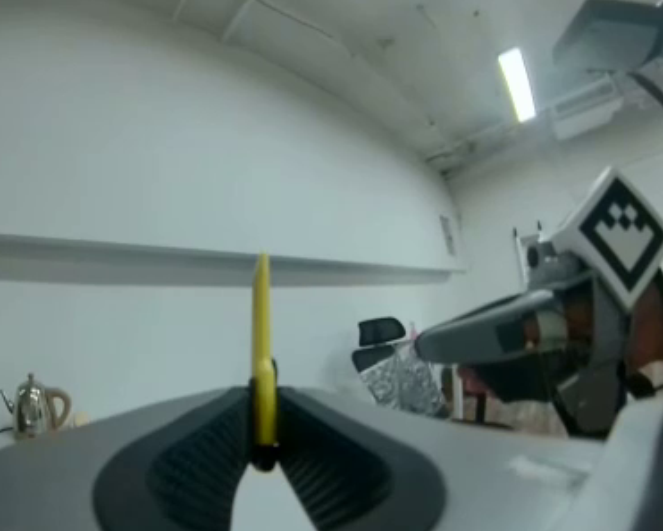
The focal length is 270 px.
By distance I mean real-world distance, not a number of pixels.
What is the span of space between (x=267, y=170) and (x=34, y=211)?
1.124m

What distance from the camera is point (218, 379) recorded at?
3.664 ft

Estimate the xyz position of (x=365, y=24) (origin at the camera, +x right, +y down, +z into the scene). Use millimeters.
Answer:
(375, -1827, 1720)

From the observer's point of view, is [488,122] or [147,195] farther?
[488,122]

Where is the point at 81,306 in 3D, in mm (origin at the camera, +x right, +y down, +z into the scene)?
(-912, 163, 717)

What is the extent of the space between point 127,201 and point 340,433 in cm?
109.6

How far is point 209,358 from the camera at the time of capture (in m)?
1.101

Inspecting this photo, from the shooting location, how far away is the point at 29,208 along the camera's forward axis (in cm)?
52.3

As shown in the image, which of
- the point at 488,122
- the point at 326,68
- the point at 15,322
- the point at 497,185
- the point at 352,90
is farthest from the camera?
the point at 497,185

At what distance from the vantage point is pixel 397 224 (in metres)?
2.487

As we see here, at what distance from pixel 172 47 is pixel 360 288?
201.6cm

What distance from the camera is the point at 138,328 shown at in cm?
87.8

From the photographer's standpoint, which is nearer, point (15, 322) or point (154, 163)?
point (15, 322)

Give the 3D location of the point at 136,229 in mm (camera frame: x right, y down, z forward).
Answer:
(-711, -137, 819)

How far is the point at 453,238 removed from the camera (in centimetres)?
377.5

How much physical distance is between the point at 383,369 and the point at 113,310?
1.411 m

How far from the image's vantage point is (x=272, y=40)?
155.3 cm

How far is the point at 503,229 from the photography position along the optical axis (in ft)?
12.436

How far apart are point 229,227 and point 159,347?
61.4cm

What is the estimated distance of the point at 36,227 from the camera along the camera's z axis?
1.766ft

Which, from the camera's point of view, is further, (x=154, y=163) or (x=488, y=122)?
(x=488, y=122)

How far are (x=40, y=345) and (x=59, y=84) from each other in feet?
3.565

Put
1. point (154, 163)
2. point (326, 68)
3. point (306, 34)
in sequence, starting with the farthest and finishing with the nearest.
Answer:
point (326, 68) → point (306, 34) → point (154, 163)
